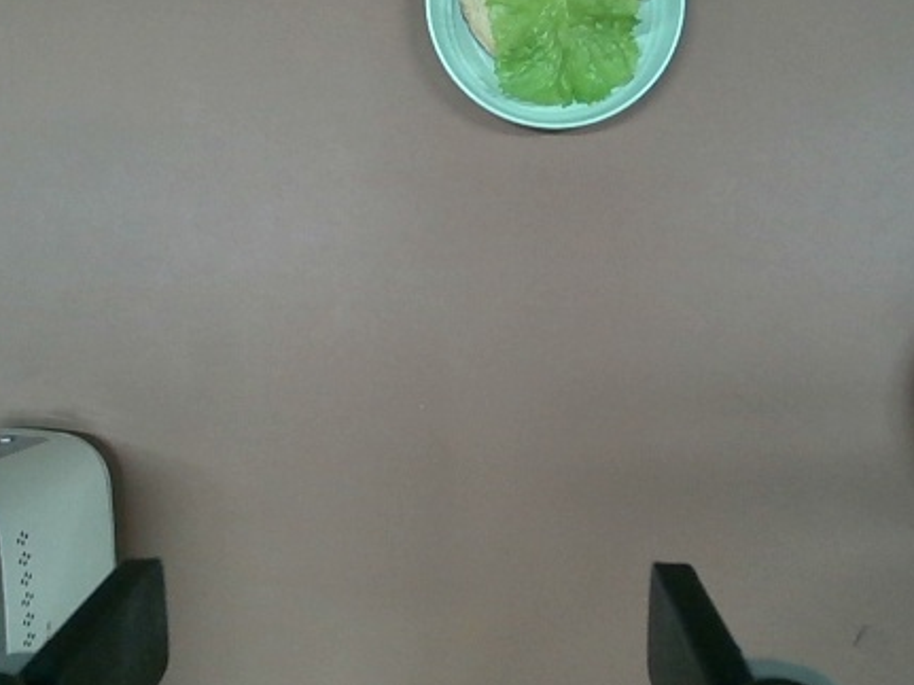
The straight-line distance between the gripper tips and the toaster at [7, 516] is 45.0 centimetres.
